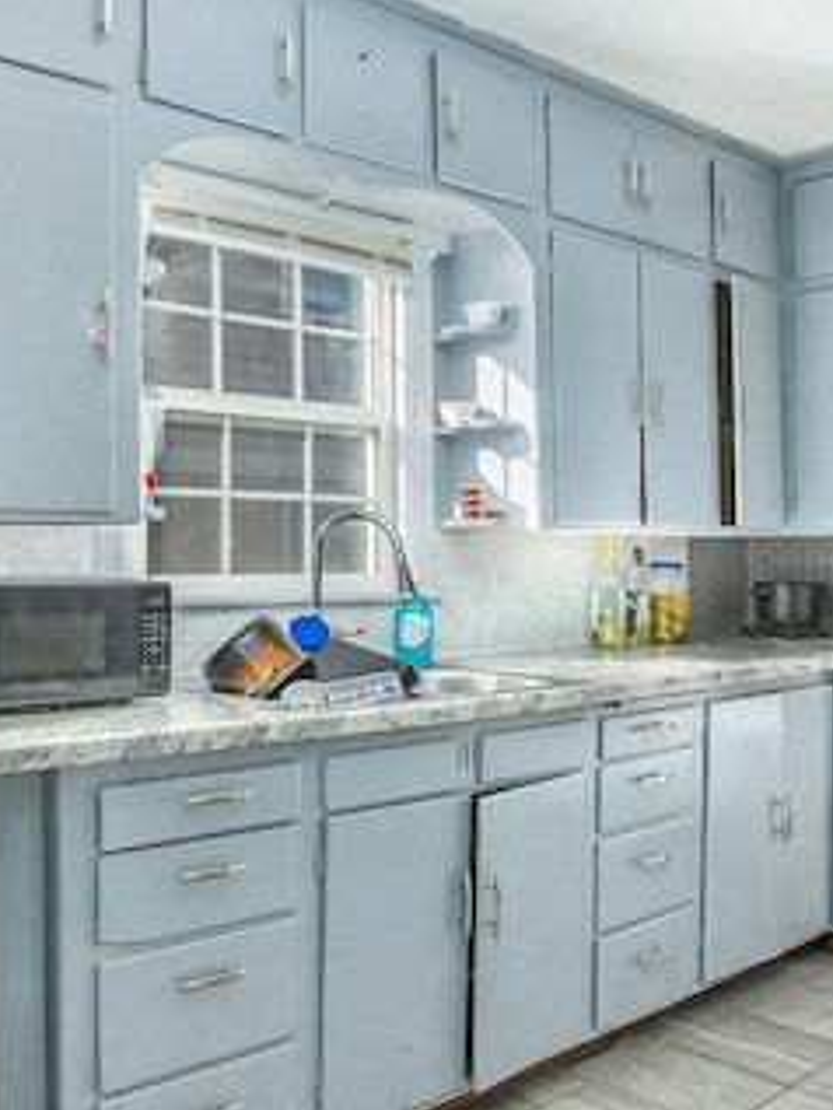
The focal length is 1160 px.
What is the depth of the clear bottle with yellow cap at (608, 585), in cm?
385.4
